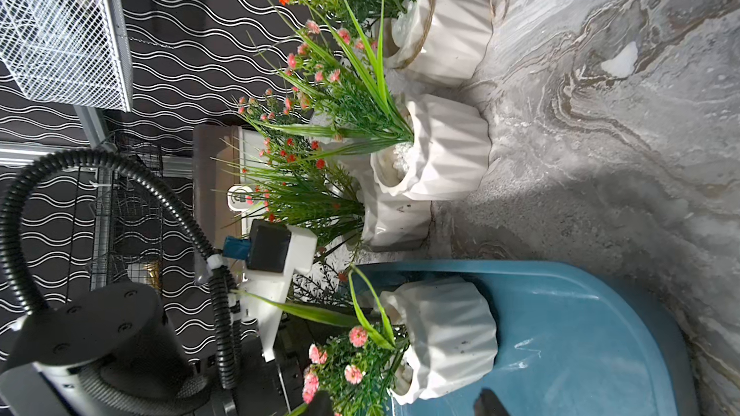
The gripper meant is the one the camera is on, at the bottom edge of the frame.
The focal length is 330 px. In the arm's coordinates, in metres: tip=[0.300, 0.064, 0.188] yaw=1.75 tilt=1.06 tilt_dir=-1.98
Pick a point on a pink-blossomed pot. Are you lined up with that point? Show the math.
Pink-blossomed pot: pixel (450, 55)
Spot straight below the gripper: (660, 326)
Error right in the picture ≈ -0.136 m
Error up in the picture ≈ 0.196 m
Picture right, in the arm's axes = (cos(yaw), sin(yaw)) = (cos(1.75), sin(1.75)) = (-0.178, 0.984)
Picture up, in the arm's axes = (-sin(yaw), cos(yaw)) = (-0.984, -0.178)
Move = error right × picture right + error up × picture up = -0.136 × (-0.178, 0.984) + 0.196 × (-0.984, -0.178) = (-0.169, -0.169) m
Target = tip + move = (0.300, 0.064) + (-0.169, -0.169) = (0.131, -0.105) m
Distance to move = √((-0.169)² + (-0.169)²) = 0.239 m
Lined up (within 0.02 m)? 0.239 ≥ 0.02, so no
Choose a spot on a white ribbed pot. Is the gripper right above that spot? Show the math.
White ribbed pot: pixel (443, 312)
Spot straight below the gripper: (660, 326)
Error right in the picture ≈ -0.127 m
Error up in the picture ≈ -0.009 m, after correcting for the viewing angle (in raw pixels, the point is above the landing spot)
Picture right, in the arm's axes = (cos(yaw), sin(yaw)) = (cos(1.75), sin(1.75)) = (-0.178, 0.984)
Picture up, in the arm's axes = (-sin(yaw), cos(yaw)) = (-0.984, -0.178)
Move = error right × picture right + error up × picture up = -0.127 × (-0.178, 0.984) + (-0.009) × (-0.984, -0.178) = (0.031, -0.123) m
Target = tip + move = (0.300, 0.064) + (0.031, -0.123) = (0.331, -0.059) m
Distance to move = √(0.031² + (-0.123)²) = 0.127 m
Lined up (within 0.02 m)? 0.127 ≥ 0.02, so no
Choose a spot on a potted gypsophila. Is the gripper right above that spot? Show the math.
Potted gypsophila: pixel (424, 137)
Spot straight below the gripper: (660, 326)
Error right in the picture ≈ -0.130 m
Error up in the picture ≈ 0.121 m
Picture right, in the arm's axes = (cos(yaw), sin(yaw)) = (cos(1.75), sin(1.75)) = (-0.178, 0.984)
Picture up, in the arm's axes = (-sin(yaw), cos(yaw)) = (-0.984, -0.178)
Move = error right × picture right + error up × picture up = -0.130 × (-0.178, 0.984) + 0.121 × (-0.984, -0.178) = (-0.096, -0.149) m
Target = tip + move = (0.300, 0.064) + (-0.096, -0.149) = (0.204, -0.085) m
Distance to move = √((-0.096)² + (-0.149)²) = 0.177 m
Lined up (within 0.02 m)? 0.177 ≥ 0.02, so no
